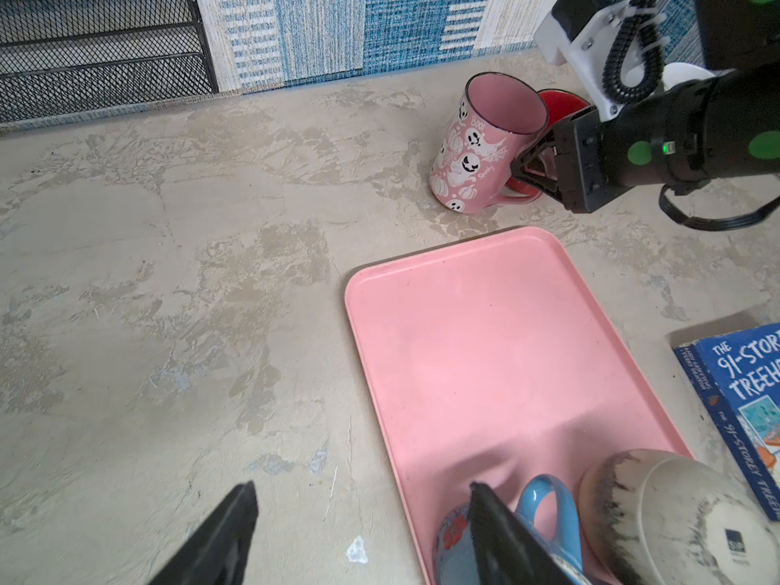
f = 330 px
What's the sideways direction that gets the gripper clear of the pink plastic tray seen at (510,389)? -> Left
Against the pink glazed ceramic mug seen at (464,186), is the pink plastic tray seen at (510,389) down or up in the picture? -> Down
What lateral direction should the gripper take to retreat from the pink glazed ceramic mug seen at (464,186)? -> Left
